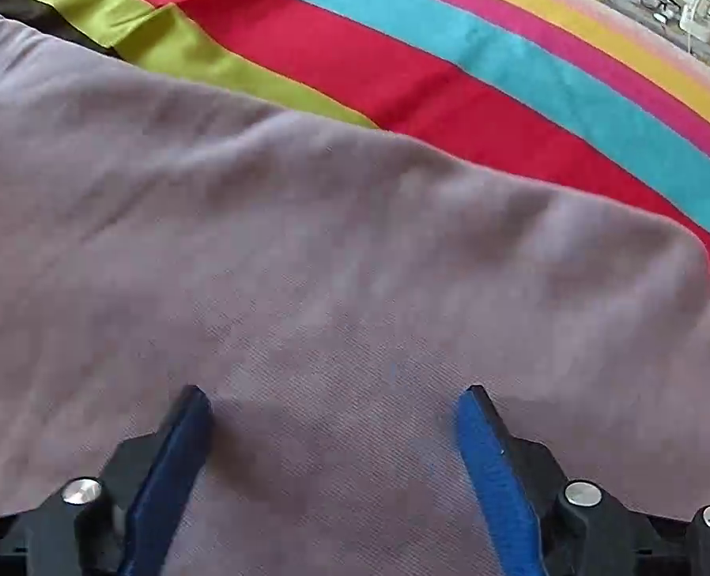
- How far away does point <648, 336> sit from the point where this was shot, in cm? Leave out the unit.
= 13.0
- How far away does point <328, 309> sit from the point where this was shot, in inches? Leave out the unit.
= 5.3
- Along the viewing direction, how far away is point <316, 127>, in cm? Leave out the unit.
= 15.8
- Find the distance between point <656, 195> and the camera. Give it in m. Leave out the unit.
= 0.187
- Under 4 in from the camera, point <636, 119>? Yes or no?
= No
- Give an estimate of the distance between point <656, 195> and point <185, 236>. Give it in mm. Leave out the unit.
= 196
